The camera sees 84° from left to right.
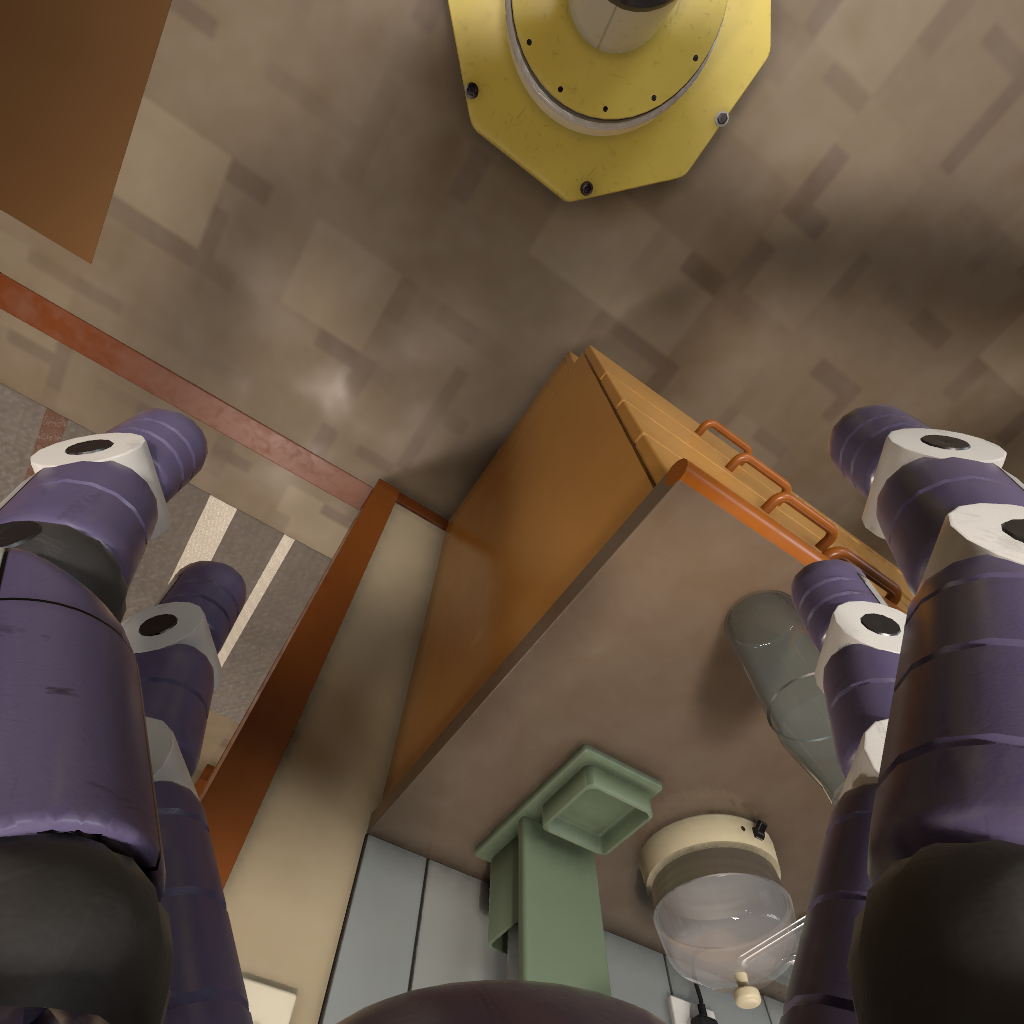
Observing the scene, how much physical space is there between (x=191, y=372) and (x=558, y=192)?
937 mm

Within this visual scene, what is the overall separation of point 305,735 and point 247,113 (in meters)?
1.17

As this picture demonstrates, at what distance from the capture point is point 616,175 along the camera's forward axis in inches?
43.88

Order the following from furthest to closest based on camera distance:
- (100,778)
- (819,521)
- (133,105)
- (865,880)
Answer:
1. (133,105)
2. (819,521)
3. (865,880)
4. (100,778)

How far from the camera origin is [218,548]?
5.119 feet

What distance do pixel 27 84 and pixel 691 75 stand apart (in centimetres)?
125.6

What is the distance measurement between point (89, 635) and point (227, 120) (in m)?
1.40

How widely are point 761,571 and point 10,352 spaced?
1.68m

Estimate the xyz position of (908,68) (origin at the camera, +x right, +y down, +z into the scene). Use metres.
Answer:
(0.754, -0.844, 1.071)

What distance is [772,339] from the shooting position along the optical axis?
1.30 meters

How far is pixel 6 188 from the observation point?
3.851 feet

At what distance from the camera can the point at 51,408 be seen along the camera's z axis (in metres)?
1.39

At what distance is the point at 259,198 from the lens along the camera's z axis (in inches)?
46.40

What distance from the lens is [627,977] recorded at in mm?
785

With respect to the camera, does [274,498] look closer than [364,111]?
No

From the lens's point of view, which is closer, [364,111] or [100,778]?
[100,778]

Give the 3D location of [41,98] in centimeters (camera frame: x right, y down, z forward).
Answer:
(-92.2, -81.0, 110.4)

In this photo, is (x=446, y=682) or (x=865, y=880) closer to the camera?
(x=865, y=880)

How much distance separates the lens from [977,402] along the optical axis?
4.460 feet

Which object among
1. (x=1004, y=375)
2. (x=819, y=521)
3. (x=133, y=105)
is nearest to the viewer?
(x=819, y=521)

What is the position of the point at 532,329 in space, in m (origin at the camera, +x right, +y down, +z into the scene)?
(0.047, -0.419, 1.292)

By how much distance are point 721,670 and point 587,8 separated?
0.94m

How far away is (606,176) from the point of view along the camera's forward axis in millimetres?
1115
